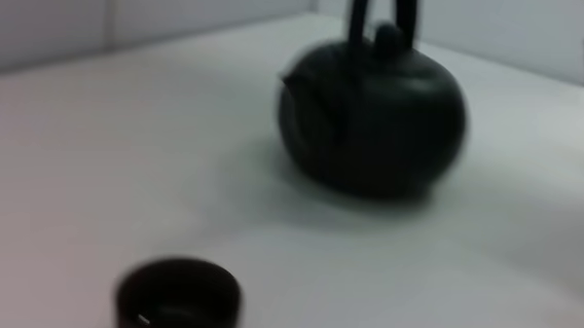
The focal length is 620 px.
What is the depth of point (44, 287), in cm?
28.8
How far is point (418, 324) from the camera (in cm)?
30.8
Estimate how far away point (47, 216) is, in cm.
34.1
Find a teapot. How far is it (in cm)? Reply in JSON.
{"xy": [373, 111], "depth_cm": 37.9}
